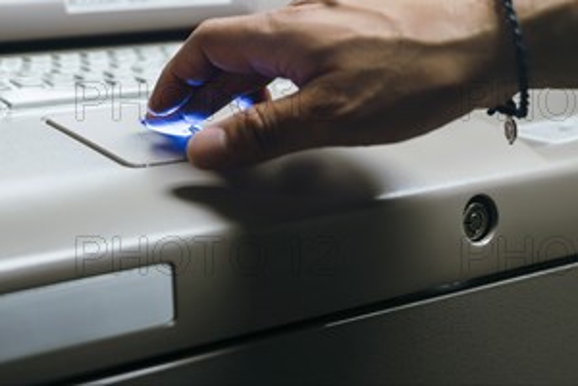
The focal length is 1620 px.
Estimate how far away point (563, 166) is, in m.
0.920
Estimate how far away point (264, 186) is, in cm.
85.5
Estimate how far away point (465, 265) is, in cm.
87.7
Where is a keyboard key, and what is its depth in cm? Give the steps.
Position in the image: (39, 97)
Edges: (0, 99), (81, 95)
Span in the image = √((81 − 0)² + (99 − 95)²) = 81 px
Real span ≈ 4.7 cm
Distance from the camera = focal length × real span ÷ span in the image = 1620 × 4.7 ÷ 81 = 94.0 cm
